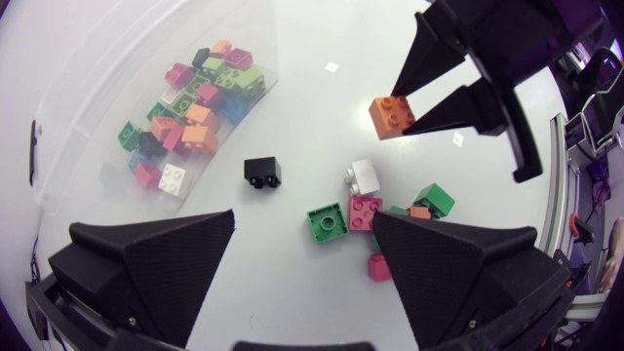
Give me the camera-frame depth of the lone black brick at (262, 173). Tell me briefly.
Approximately 20.5 cm.
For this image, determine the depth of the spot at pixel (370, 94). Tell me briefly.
Roughly 26.4 cm.
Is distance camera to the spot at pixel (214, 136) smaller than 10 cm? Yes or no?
no
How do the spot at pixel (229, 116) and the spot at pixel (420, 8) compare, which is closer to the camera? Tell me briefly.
Pretty sure it's the spot at pixel (229, 116).
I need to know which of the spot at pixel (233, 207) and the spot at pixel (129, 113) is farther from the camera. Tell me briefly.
The spot at pixel (233, 207), it's more distant.
